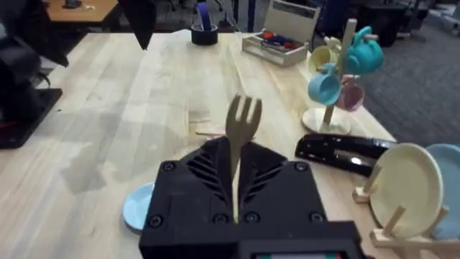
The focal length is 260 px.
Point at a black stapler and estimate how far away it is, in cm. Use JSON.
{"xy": [350, 153], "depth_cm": 44.3}
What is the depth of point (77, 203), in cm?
37.2
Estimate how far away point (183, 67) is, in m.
0.752
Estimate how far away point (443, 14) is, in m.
4.177
